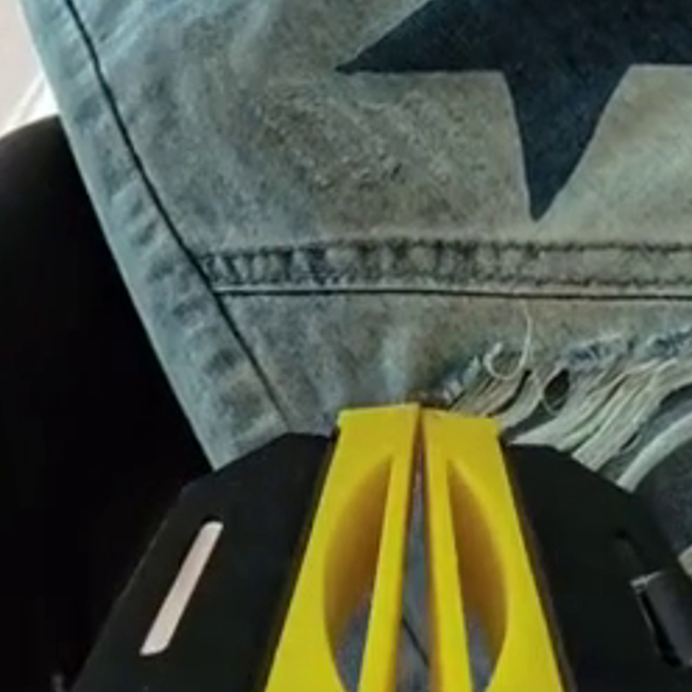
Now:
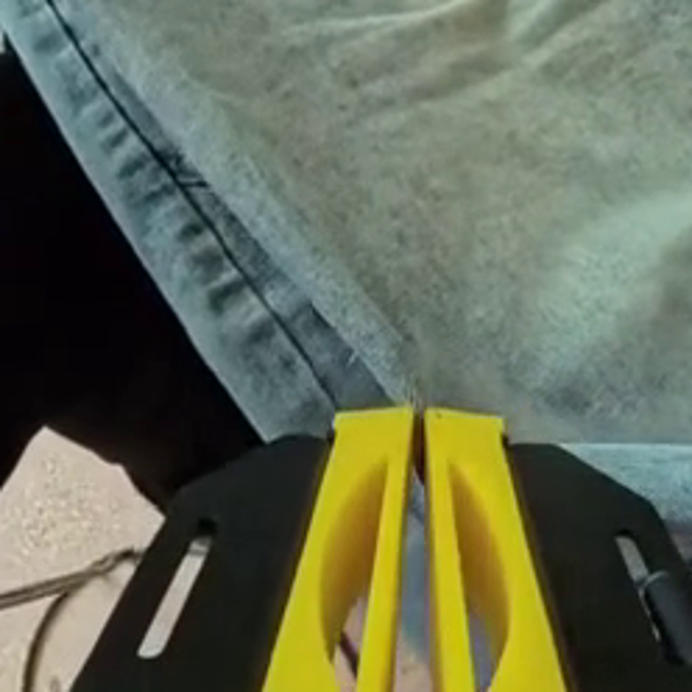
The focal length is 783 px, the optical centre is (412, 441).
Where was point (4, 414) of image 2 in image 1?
[107, 519]
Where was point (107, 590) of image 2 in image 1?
hidden
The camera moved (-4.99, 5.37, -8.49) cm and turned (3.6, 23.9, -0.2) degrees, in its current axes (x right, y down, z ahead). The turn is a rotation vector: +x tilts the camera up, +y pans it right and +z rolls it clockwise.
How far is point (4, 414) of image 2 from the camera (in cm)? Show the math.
Match in image 1: (107, 519)
Lens distortion: too large to triangulate
Depth ≈ 28.7 cm
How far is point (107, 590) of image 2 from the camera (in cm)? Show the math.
Match in image 1: hidden, so can't triangulate
Depth ≈ 88.0 cm
